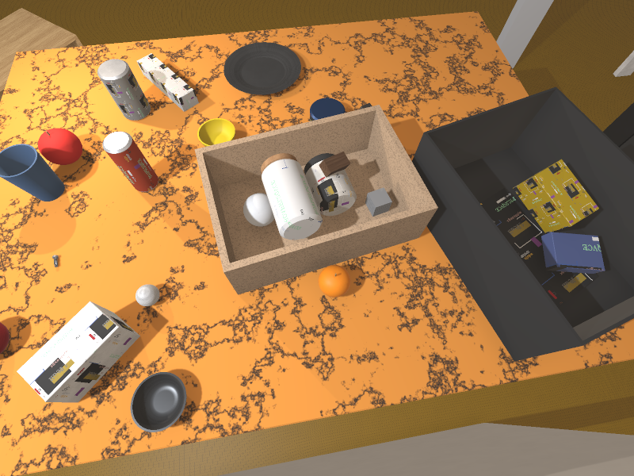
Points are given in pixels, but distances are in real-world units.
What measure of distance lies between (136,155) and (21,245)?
0.980ft

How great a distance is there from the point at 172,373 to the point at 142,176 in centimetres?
39.0

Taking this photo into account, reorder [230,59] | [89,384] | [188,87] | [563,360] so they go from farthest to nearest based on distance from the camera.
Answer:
[230,59] > [188,87] > [563,360] > [89,384]

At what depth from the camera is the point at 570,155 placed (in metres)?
0.689

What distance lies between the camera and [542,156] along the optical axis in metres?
0.750

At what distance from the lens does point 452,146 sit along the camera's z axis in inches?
27.38

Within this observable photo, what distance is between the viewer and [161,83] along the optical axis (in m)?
0.845

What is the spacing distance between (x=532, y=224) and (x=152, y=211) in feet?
2.610

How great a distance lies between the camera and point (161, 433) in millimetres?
552

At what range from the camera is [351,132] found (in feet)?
2.427

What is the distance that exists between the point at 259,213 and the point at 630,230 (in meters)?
0.687

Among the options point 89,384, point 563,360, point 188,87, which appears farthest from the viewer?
point 188,87

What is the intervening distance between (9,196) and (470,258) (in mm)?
951

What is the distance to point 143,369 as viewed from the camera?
59.4 centimetres

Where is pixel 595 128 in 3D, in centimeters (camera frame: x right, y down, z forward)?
(50.6, -19.9, 62.8)

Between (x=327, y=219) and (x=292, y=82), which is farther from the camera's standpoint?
(x=292, y=82)

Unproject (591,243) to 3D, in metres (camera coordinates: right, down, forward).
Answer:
(0.522, 0.011, 0.658)

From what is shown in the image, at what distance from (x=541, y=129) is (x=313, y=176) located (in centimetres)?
49.4

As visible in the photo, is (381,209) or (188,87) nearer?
(381,209)

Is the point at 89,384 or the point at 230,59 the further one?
the point at 230,59

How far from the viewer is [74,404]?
56.8 cm

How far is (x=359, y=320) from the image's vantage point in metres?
0.637

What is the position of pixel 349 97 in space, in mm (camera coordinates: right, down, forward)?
(84, -359, 887)
